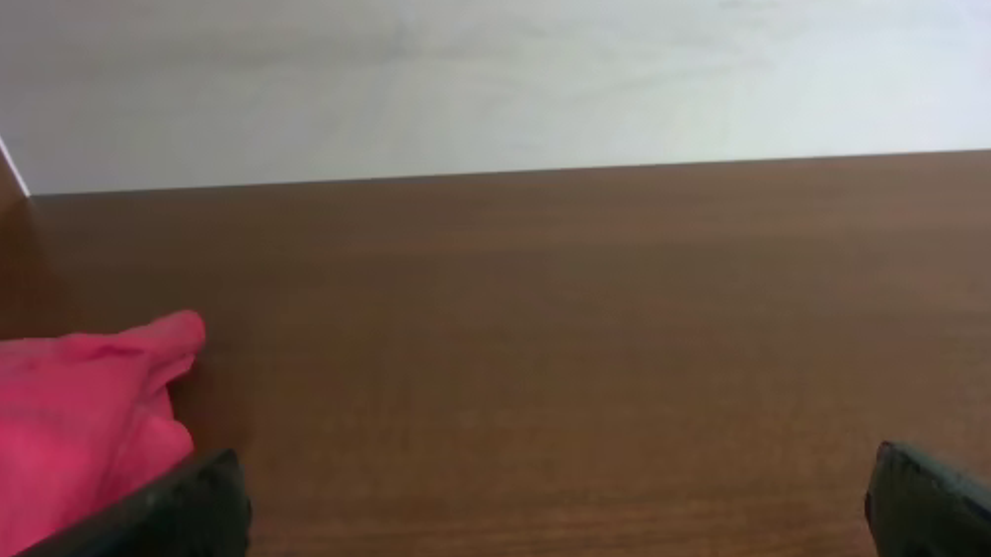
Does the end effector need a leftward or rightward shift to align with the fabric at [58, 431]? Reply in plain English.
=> From the hand's current position, the fabric at [58, 431] is to the left.
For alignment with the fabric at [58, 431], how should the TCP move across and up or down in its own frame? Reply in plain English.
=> In the gripper's own frame, pointing the fingers straight at the fabric at [58, 431] calls for a shift of 0.215 m left and 0.115 m down.
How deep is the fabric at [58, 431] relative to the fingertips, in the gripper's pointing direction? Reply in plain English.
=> Ignoring sideways offset, the fabric at [58, 431] is ahead of the fingertips along the approach axis by 0.138 m.
